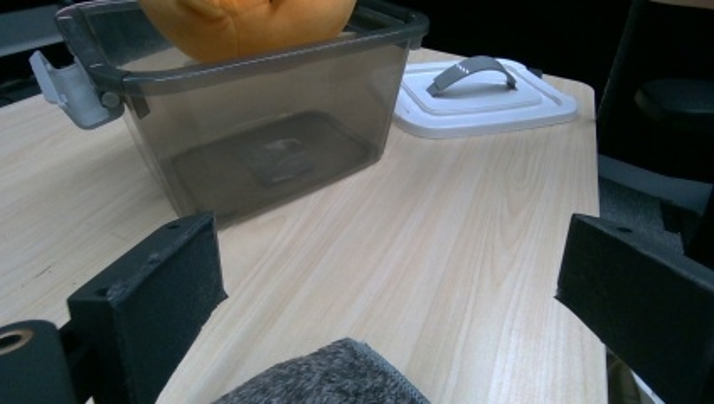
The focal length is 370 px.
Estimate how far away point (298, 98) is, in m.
0.248
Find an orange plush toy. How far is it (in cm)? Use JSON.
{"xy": [219, 29], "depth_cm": 21.8}
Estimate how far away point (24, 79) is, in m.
1.993
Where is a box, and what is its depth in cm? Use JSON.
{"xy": [253, 128], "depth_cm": 24.1}
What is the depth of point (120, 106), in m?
0.201
